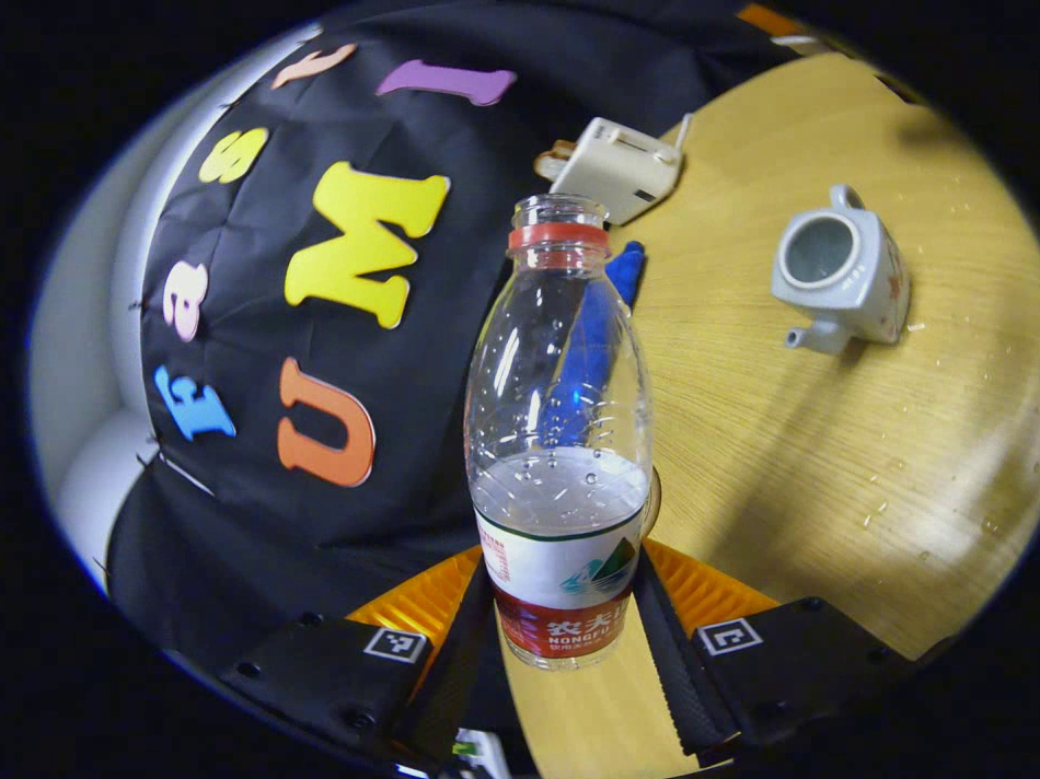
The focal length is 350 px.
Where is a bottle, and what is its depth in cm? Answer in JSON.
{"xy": [558, 403], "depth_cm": 8.9}
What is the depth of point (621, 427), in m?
0.094
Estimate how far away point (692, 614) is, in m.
0.081
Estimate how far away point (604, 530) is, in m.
0.095
